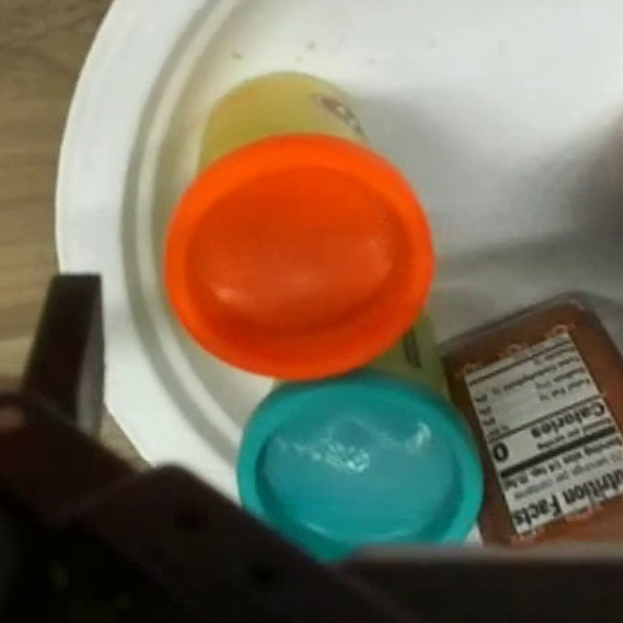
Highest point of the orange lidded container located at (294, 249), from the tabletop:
5.7 cm.
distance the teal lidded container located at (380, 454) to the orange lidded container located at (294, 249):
5.0 cm.
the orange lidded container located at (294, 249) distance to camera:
19.8 cm.
